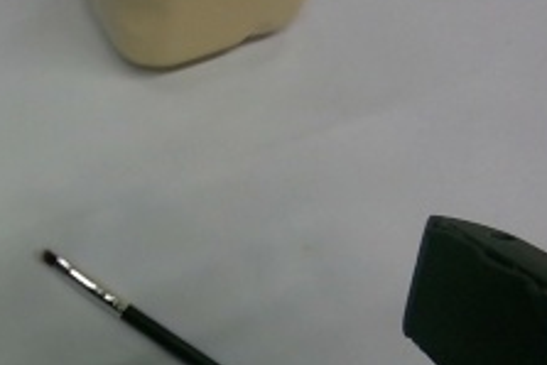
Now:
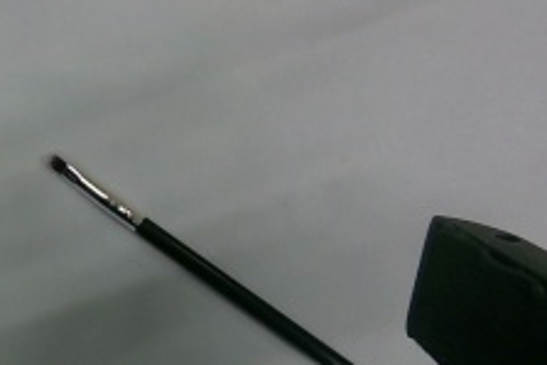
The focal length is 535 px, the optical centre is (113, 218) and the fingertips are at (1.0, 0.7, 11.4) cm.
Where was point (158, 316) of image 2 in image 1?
out of view
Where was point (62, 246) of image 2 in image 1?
[53, 332]
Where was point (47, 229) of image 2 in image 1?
[39, 316]
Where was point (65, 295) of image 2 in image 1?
out of view
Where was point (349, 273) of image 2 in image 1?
[325, 351]
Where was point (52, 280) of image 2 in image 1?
[44, 364]
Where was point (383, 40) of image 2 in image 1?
[340, 144]
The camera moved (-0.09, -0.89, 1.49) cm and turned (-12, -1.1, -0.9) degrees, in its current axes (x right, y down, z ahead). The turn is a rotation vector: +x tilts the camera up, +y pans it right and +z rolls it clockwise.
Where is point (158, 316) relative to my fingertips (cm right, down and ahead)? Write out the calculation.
In image 1: out of view, so can't triangulate
Depth ~ 16.1 cm
Right of the camera = (x - centre x) * depth / focal length = (158 - 113) * 16.1 / 535 = 1.4 cm
Down from the camera = (y - centre y) * depth / focal length = (316 - 218) * 16.1 / 535 = 2.9 cm
From the fingertips = (right, down, depth) - fingertips = (1.4, 2.9, 16.1) - (1.0, 0.7, 11.4) = (0.4, 2.2, 4.7) cm
If I closed now, would that point be between the fingertips? no
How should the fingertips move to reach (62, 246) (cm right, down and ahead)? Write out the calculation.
In image 1: (53, 332)
Lens distortion: small
With the camera's turn undone = (53, 332) rotated by (12, 1.1, 0.9) degrees = (64, 217)
Disparity in y = 217 - 246 = -29 px
Pixels from centre = 217 - 218 = -1 px
Depth = (focal length * move down - pixels from centre * move ahead) / disparity = (535 * (-0.89) - (-1) * 1.49) / (-29) = (-476.15 - (-1.49)) / (-29) = -474.66 / (-29) = 16.4 cm
Right of the camera = (x - centre x) * depth / focal length = (62 - 113) * 16.4 / 535 = -1.6 cm
Down from the camera = (y - centre y) * depth / focal length = (246 - 218) * 16.4 / 535 = 0.9 cm
From the fingertips = (right, down, depth) - fingertips = (-1.6, 0.9, 16.4) - (1.0, 0.7, 11.4) = (-2.6, 0.2, 5.0) cm
If I closed now, would that point be between the fingertips? no
